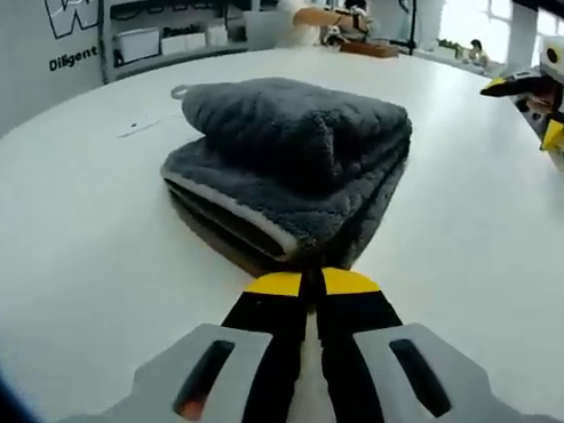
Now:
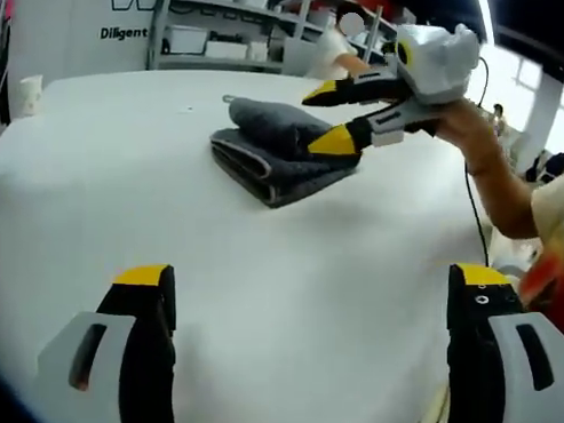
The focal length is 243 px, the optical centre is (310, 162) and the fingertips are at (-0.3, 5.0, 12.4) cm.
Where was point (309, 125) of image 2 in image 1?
[341, 106]
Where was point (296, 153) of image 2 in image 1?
[335, 174]
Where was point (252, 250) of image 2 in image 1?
out of view
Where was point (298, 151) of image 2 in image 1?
[336, 169]
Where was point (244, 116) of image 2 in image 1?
[209, 113]
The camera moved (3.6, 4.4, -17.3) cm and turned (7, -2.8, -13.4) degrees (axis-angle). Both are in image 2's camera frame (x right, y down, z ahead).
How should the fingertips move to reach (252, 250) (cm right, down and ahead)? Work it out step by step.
In image 1: out of view, so can't triangulate
Estimated depth: about 19.9 cm
Right of the camera: about -5.1 cm
Down from the camera: about 7.7 cm
From the fingertips = (right, down, depth) - fingertips = (-5.1, 7.7, 19.9) - (-0.3, 5.0, 12.4) = (-4.8, 2.7, 7.5) cm
Would the fingertips close on that exact spot? no
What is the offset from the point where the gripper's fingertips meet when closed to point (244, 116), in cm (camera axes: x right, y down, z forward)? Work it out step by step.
In image 1: (209, 113)
Lens distortion: small
Without the rotation = (209, 113) rotated by (-7, 2.8, 13.4) degrees = (235, 124)
Shift in x = 235 - 244 = -9 px, too small to triangulate
Estimated depth: about 34.5 cm
Right of the camera: about -9.7 cm
Down from the camera: about -6.9 cm
From the fingertips = (right, down, depth) - fingertips = (-9.7, -6.9, 34.5) - (-0.3, 5.0, 12.4) = (-9.4, -11.9, 22.1) cm
Would the fingertips close on that exact spot? no
